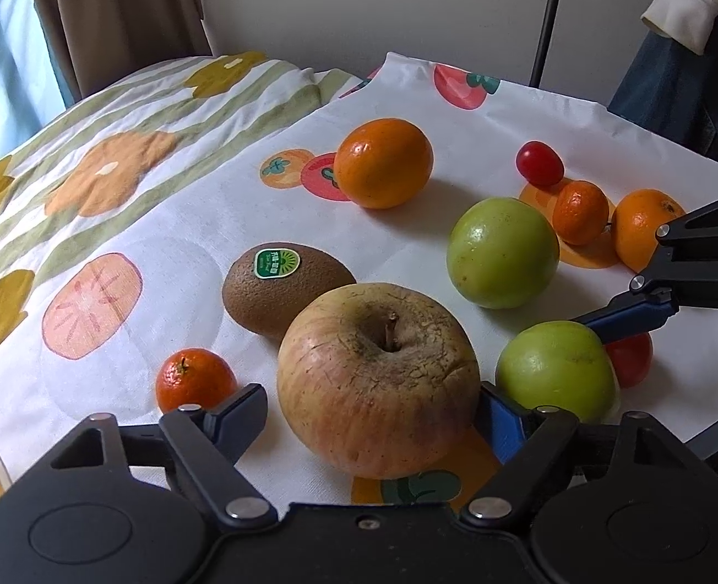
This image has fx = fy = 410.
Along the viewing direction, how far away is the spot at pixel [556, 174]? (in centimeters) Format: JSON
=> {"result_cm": 25.6}
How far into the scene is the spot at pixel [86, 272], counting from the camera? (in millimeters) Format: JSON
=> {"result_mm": 244}
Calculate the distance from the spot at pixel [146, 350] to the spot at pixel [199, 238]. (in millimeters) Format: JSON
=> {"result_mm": 84}
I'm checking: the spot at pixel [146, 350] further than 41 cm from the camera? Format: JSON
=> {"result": false}
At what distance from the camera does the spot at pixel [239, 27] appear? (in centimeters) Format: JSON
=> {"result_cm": 106.0}
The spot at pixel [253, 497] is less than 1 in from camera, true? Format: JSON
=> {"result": false}
